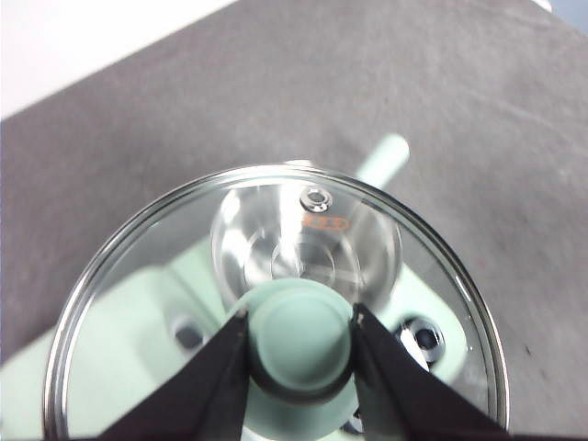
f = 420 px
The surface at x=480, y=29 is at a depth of 67.4 centimetres.
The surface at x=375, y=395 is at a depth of 9.3 centimetres.
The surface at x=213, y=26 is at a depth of 62.6 centimetres.
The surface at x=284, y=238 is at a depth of 18.5 centimetres.
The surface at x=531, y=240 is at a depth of 51.5 centimetres.
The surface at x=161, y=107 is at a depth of 55.2 centimetres.
